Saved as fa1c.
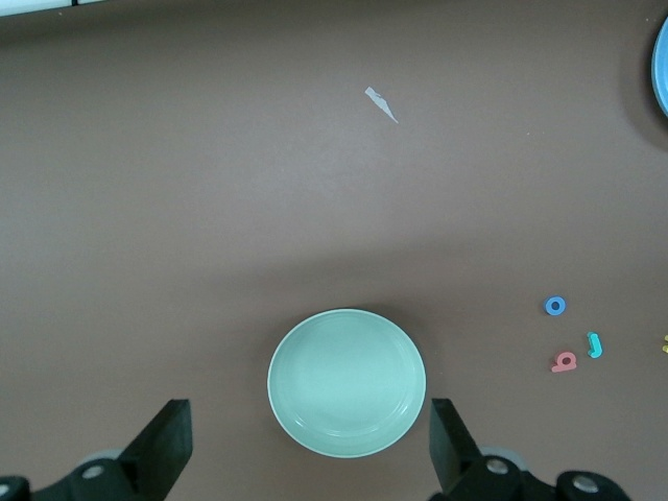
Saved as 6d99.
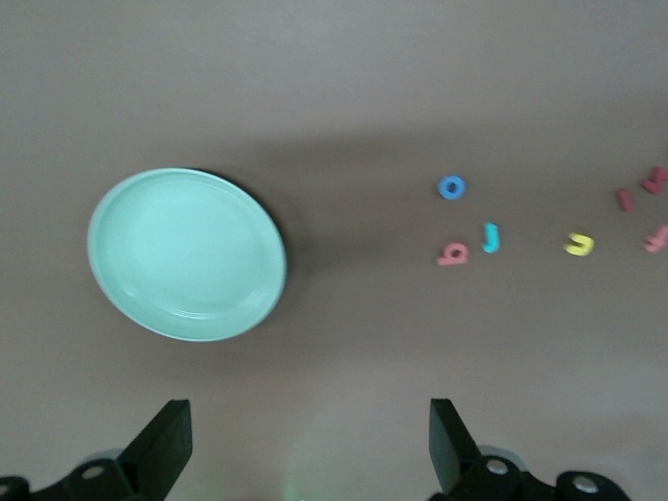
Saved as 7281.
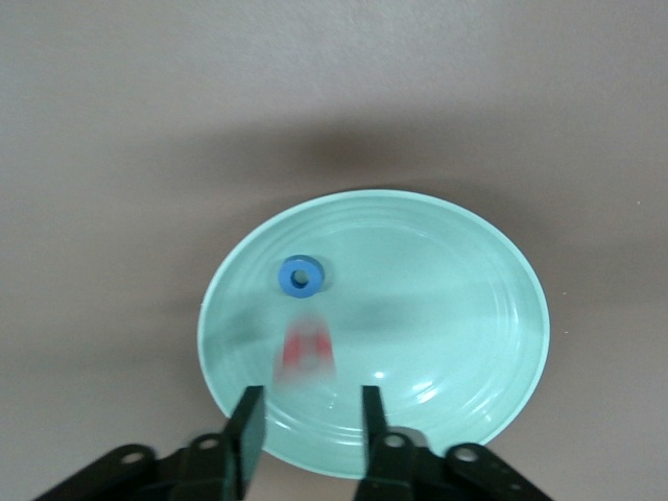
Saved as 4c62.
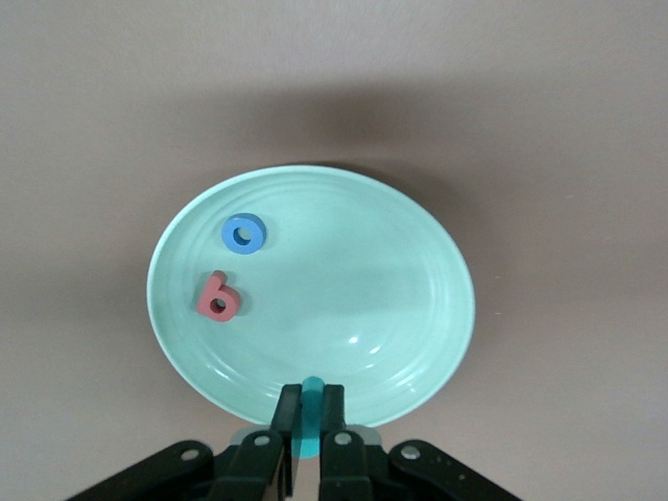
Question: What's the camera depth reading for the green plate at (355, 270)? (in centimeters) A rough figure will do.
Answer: 25

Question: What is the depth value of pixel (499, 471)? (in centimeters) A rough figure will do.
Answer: 35

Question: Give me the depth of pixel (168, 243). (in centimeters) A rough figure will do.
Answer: 23

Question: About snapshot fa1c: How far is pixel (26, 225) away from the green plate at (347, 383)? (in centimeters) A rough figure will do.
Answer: 45

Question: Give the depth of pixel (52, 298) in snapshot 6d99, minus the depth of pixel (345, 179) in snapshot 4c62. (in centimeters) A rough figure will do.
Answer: 24

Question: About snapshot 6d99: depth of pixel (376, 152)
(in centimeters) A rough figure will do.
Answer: 41

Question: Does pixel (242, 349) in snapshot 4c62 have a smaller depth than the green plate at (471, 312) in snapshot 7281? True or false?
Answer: False.

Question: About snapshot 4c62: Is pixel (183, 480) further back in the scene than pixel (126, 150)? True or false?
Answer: False.

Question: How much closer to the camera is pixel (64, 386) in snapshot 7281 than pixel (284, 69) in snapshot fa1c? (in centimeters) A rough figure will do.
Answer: 20

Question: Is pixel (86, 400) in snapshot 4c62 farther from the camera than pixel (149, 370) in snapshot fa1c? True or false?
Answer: False.

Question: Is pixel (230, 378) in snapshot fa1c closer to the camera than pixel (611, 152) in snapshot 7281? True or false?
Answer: False.

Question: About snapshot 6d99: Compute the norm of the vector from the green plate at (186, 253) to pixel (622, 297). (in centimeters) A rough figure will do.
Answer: 52

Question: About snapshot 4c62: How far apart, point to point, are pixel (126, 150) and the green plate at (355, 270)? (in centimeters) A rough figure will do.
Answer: 15

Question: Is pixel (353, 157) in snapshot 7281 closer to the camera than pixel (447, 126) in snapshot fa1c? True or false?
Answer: True.

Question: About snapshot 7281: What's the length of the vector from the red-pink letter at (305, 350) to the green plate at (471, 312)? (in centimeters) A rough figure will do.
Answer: 10

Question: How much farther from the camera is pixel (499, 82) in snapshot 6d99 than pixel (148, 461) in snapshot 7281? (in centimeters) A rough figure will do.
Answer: 28

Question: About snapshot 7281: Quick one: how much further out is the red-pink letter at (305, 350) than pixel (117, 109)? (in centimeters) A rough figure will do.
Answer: 5

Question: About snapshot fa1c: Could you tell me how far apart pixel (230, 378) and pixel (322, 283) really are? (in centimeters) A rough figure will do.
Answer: 18

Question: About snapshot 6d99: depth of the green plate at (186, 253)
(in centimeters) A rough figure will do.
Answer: 44

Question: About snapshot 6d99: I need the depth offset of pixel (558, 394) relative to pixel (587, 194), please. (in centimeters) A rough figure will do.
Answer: 12

